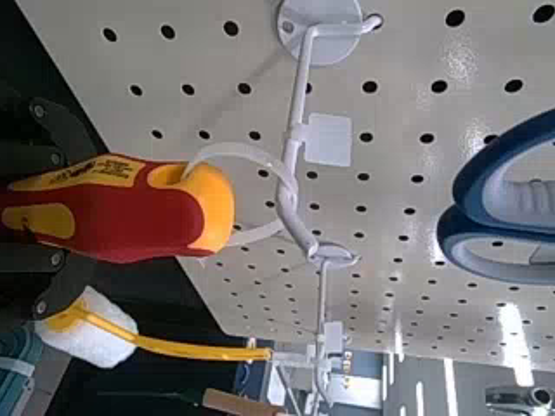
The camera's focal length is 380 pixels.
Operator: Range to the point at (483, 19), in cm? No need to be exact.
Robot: 14 centimeters
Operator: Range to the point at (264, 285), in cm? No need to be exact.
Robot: 34 centimeters
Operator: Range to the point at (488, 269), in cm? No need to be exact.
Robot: 12 centimeters
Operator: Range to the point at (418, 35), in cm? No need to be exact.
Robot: 15 centimeters
